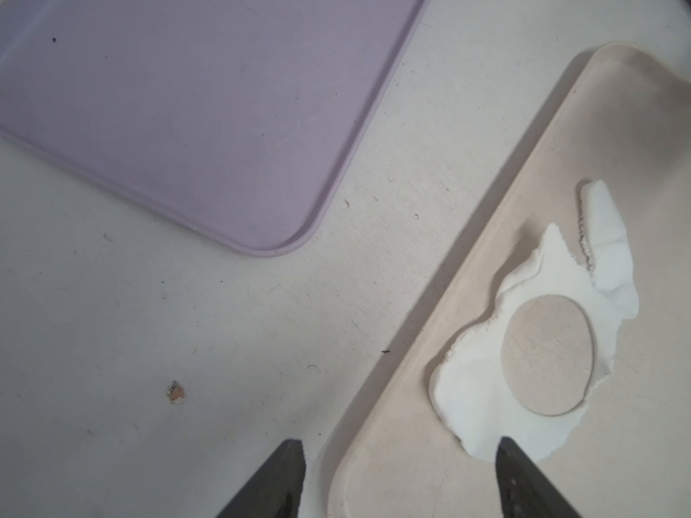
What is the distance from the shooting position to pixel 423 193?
0.654 ft

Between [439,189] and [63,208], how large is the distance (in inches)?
9.13

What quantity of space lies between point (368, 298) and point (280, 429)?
8.6cm

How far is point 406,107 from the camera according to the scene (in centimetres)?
21.2

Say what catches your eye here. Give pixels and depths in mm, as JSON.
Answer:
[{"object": "beige tray", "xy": [690, 224], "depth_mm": 202}, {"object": "purple tray", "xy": [186, 122], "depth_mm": 202}, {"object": "dough", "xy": [476, 383], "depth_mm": 174}]

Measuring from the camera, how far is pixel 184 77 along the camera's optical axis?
20.9 cm

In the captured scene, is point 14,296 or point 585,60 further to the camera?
point 585,60

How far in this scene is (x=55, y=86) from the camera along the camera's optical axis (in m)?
0.204

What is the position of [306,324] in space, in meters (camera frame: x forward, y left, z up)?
(0.181, 0.022, -0.037)

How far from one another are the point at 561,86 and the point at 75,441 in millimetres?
381

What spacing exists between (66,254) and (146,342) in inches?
2.66

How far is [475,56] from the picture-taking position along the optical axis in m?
0.223

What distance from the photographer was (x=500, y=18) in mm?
231

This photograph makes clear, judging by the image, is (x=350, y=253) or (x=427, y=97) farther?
(x=427, y=97)

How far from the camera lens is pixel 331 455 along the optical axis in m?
0.167

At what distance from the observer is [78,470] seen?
163 mm

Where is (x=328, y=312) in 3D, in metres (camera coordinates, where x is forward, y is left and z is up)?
(0.182, 0.009, -0.031)

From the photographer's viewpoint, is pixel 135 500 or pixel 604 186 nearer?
pixel 135 500
